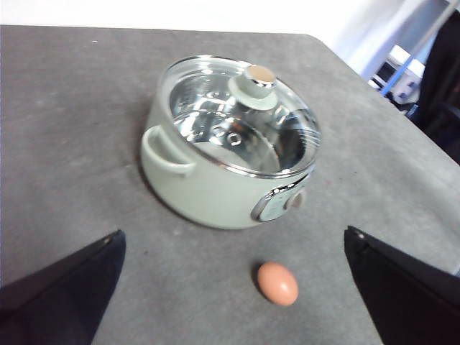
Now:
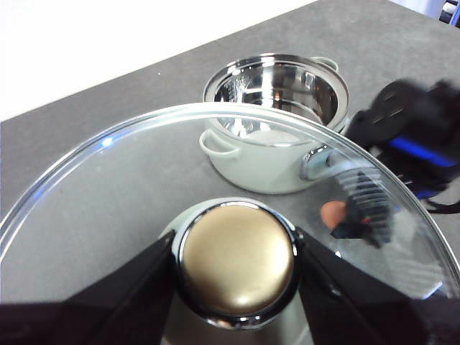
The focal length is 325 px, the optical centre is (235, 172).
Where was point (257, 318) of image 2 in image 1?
moved
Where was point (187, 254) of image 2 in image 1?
moved
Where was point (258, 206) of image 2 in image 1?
moved
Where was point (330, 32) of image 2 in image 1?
[287, 68]
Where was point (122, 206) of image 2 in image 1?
[1, 202]
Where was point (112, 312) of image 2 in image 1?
on the gripper
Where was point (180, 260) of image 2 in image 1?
moved
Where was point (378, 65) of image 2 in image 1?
[327, 116]
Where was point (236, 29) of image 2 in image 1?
[195, 28]
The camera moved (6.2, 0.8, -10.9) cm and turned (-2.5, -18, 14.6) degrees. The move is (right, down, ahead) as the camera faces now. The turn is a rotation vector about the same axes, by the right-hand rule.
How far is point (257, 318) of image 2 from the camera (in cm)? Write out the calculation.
In image 1: it moved, so can't triangulate
Estimated depth ≈ 9.7 cm
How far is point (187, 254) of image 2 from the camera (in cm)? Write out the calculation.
In image 1: it moved, so can't triangulate
Estimated depth ≈ 10.4 cm
